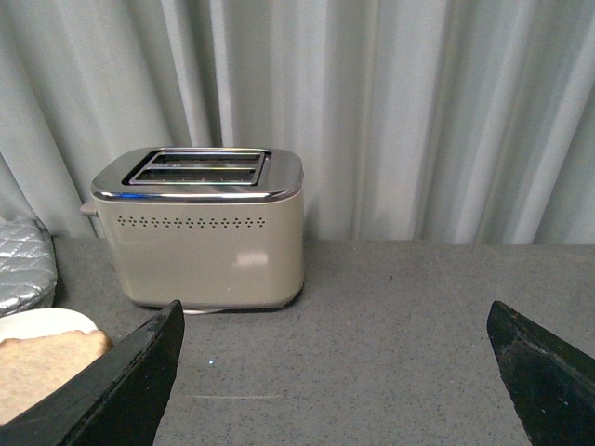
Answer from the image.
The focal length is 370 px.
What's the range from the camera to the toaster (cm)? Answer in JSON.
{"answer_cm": 42.2}

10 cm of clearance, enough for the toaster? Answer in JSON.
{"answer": false}

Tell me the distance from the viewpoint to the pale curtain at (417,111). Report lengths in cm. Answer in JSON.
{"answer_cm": 54.3}

